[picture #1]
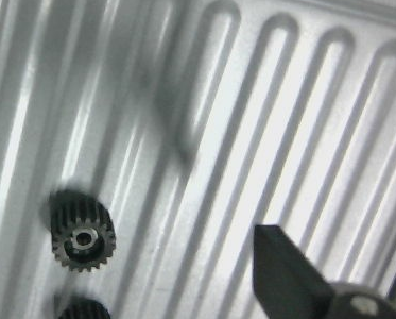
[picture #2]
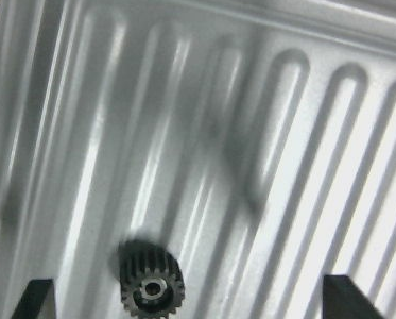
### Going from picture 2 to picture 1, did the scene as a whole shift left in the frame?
yes

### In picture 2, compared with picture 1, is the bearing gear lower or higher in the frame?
lower

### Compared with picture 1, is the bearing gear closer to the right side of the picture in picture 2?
yes

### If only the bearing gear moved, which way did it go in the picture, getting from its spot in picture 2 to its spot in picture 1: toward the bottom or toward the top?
toward the top

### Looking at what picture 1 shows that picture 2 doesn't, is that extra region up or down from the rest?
down

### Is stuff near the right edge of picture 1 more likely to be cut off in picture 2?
yes

